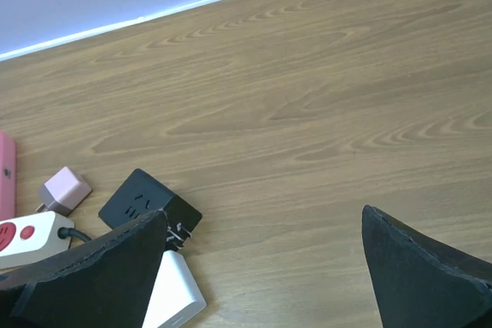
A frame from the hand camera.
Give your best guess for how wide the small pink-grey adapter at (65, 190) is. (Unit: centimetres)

5.0 centimetres

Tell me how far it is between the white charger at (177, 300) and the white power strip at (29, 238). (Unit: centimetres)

19.5 centimetres

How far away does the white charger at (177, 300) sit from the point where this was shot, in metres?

0.284 metres

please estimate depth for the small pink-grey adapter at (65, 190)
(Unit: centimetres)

37.9 centimetres

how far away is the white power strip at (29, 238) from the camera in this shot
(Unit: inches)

13.9 inches

